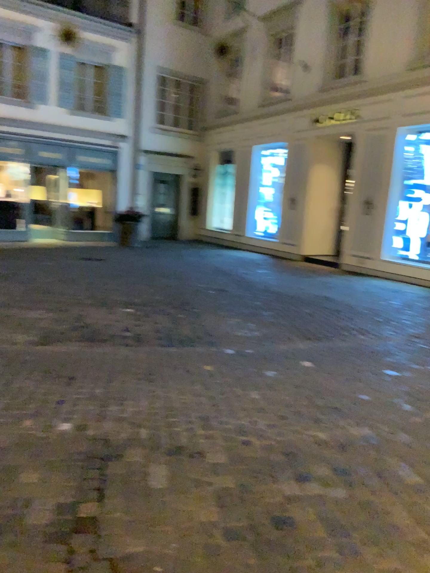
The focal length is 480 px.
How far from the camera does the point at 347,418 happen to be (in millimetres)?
3037

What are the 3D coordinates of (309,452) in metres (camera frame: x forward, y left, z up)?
(2.59, -0.52, -0.94)

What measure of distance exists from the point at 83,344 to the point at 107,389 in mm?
1097

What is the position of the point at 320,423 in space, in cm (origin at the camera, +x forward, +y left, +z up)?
(296, -66, -89)

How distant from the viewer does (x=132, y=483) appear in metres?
2.24

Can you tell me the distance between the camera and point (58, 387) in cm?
329

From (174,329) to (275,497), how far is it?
291 cm

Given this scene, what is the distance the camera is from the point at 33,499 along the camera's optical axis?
2.08m

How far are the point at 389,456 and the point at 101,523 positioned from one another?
1554 mm

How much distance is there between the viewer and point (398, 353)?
4.40m

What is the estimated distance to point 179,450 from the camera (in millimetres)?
2543

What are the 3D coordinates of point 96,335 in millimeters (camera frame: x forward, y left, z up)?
(4578, 1133, -534)

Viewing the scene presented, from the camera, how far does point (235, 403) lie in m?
3.20

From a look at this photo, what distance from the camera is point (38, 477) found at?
2.24 m

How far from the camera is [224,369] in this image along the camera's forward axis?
3.86 m

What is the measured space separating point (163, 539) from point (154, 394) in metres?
1.40

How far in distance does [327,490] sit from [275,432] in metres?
0.59
